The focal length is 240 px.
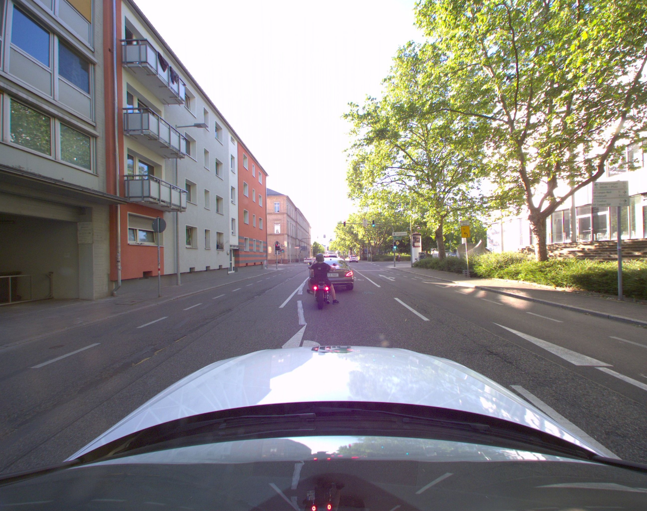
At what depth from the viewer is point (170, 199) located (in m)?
11.2

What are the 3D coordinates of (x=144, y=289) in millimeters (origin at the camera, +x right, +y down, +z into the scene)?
(-8509, 1600, 11204)

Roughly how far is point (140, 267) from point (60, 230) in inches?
111

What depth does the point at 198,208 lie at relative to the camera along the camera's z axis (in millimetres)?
15567

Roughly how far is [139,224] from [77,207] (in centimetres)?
238

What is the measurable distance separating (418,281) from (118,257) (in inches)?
567

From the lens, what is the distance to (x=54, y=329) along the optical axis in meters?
5.69

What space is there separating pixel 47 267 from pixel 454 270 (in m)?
21.2

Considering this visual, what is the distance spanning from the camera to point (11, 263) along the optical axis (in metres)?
9.09

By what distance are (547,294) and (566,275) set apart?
61.7 inches

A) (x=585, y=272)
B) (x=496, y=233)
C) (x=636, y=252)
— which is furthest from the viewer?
(x=496, y=233)

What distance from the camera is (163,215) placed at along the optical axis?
40.6ft

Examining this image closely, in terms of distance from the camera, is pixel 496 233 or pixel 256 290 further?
pixel 496 233

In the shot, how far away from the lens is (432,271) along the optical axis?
2025 cm

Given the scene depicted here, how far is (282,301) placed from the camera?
843cm

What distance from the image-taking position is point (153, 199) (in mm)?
10304

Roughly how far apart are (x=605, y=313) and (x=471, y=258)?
9.83 metres

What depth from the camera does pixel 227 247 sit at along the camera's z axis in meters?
19.7

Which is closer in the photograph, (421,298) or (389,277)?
(421,298)

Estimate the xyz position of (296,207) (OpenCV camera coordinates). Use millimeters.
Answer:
(-7760, -11368, 59581)

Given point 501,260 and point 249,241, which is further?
point 249,241

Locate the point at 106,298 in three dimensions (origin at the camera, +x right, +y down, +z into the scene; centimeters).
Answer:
(-843, 167, 921)

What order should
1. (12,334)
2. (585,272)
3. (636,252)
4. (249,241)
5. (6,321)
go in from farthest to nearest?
1. (249,241)
2. (636,252)
3. (585,272)
4. (6,321)
5. (12,334)
